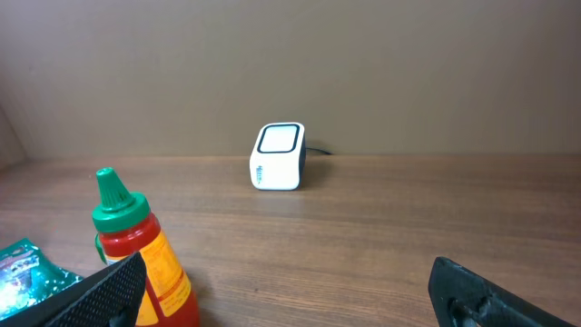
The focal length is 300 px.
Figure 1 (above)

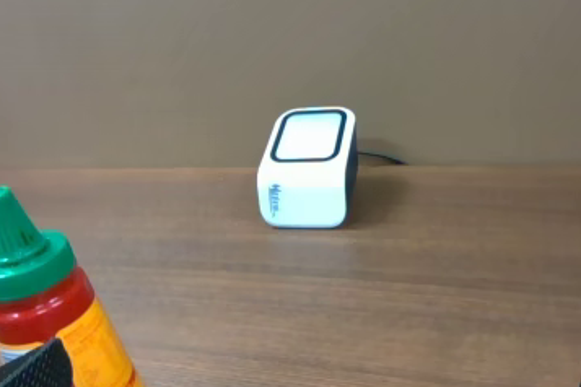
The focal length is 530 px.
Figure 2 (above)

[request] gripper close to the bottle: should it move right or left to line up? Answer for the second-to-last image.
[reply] left
